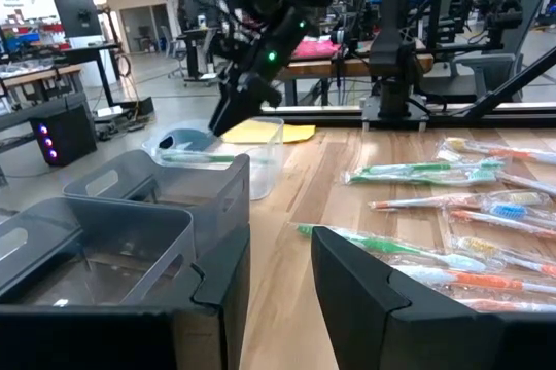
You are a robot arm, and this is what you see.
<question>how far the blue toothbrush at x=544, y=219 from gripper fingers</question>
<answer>Approximately 16.5in</answer>
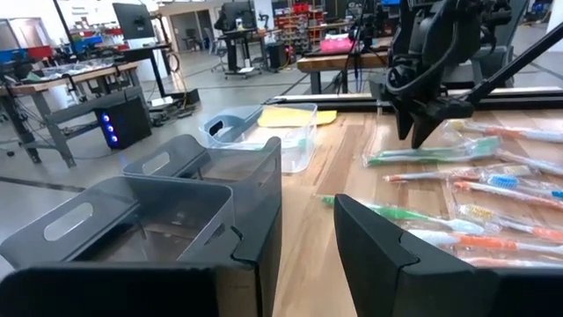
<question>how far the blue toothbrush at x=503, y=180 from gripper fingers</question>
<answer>Approximately 16.0in</answer>
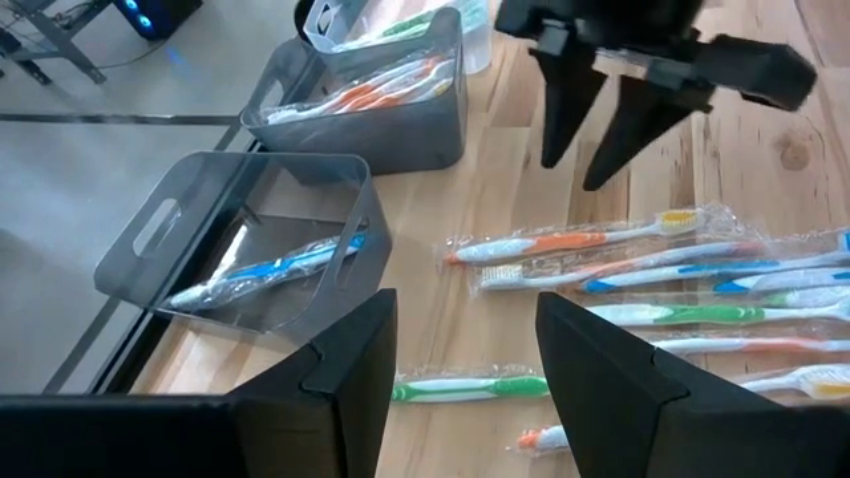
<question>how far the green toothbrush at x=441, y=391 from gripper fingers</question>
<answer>Approximately 7.3in</answer>
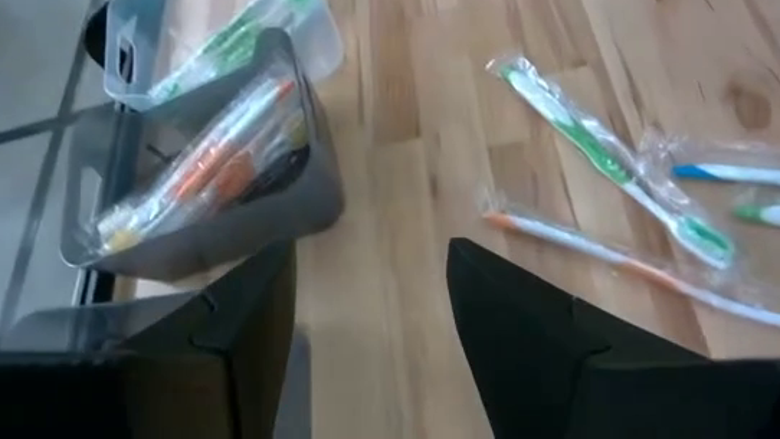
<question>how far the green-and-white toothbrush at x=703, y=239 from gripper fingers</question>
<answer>Approximately 9.8in</answer>
